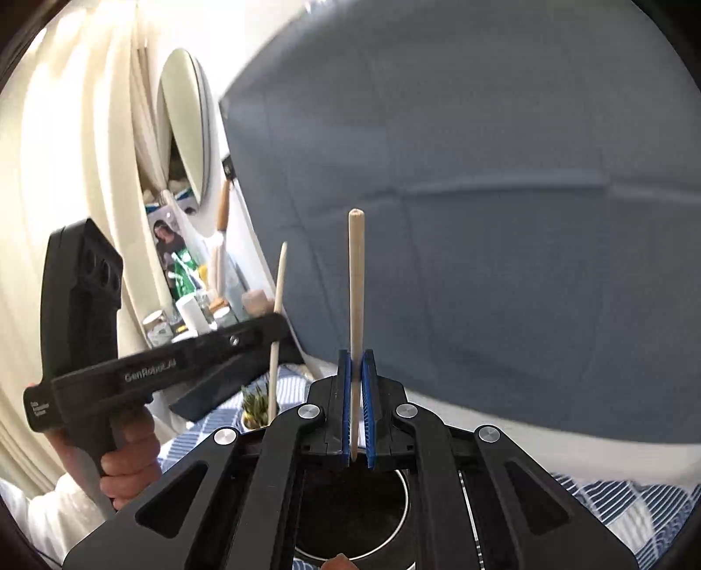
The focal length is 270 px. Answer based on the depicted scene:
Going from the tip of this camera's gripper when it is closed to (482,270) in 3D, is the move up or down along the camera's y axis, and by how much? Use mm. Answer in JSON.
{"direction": "up", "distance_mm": 57}

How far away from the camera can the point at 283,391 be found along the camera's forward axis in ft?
1.677

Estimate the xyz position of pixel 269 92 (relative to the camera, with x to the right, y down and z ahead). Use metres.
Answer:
(-0.125, -0.307, 0.320)

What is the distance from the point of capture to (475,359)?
298mm

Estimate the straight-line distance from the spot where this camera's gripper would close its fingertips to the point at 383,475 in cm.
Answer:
11.3

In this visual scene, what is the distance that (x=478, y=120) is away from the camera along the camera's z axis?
0.578ft

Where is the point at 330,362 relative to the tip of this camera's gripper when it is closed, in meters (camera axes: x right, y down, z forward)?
(-0.044, 0.116, 0.435)

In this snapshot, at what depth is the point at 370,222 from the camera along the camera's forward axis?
0.314 metres

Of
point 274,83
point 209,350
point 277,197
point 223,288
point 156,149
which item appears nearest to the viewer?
point 209,350

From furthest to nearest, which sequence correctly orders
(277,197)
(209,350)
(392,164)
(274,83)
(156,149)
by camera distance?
(156,149) → (277,197) → (274,83) → (392,164) → (209,350)

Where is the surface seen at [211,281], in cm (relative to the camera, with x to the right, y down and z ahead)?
(-29.3, -2.1, 52.1)

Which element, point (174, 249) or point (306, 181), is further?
point (174, 249)

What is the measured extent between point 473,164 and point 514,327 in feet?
0.549

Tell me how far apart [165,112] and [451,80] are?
1308 millimetres

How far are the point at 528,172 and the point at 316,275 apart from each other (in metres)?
0.347

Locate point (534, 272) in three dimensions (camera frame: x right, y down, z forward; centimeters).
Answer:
(16.8, -1.7, 20.4)

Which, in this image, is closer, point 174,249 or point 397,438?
point 397,438

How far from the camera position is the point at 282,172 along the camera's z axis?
38.4 centimetres

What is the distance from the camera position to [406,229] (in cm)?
28.4

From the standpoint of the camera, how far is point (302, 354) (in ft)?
2.161

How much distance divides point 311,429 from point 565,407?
0.324m

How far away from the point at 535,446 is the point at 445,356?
7.46 inches

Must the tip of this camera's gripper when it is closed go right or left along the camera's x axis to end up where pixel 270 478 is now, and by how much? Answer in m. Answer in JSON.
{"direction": "left", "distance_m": 0.020}

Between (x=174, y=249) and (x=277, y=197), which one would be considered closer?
(x=277, y=197)

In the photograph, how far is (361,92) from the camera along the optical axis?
233 millimetres

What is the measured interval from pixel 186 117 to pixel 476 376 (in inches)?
52.01

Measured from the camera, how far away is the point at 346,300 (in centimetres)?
42.2
